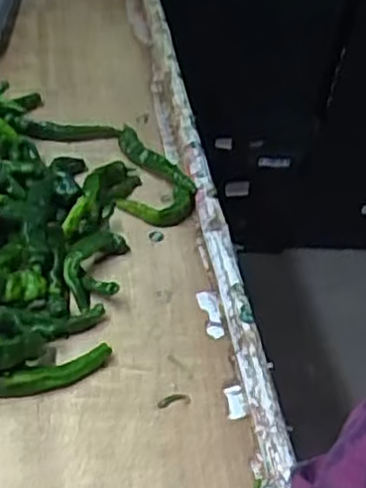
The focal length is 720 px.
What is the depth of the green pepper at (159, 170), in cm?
84.5
